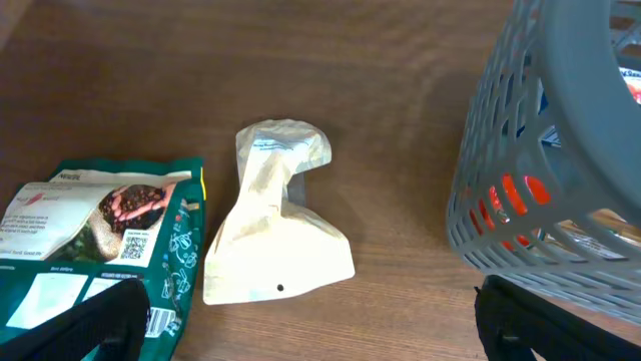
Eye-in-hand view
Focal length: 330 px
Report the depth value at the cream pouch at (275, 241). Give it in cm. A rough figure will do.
31 cm
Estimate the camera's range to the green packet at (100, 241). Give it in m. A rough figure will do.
0.30 m
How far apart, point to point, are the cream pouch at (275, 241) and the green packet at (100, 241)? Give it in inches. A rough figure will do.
6 in
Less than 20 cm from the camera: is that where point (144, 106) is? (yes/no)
no
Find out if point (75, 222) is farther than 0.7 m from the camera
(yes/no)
no
